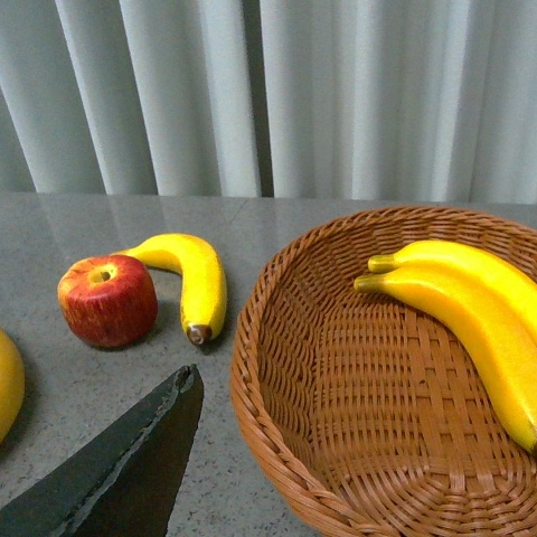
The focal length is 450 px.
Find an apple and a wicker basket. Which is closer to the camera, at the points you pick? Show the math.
Apple: pixel (104, 293), depth ≈ 33.0 cm
Wicker basket: pixel (368, 422), depth ≈ 27.5 cm
Compare the depths: 27.5 < 33.0
Closer: wicker basket
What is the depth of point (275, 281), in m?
0.32
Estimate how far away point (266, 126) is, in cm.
61.7
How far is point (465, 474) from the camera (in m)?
0.24
